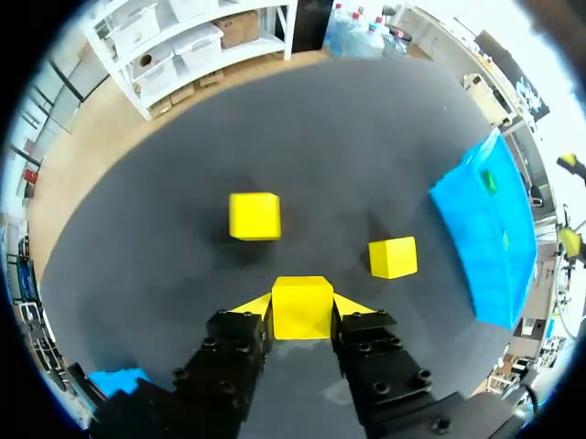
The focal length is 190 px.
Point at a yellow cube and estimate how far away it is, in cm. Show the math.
Position in the image: (255, 212)
Edge pixels: (230, 216), (279, 216)
Span in the image = 279 − 230 = 49 px
Real span ≈ 3.4 cm
Distance from the camera = focal length × real span ÷ span in the image = 190 × 3.4 ÷ 49 = 13.2 cm
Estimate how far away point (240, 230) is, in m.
0.12
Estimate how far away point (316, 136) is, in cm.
17.6
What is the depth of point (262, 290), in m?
0.15
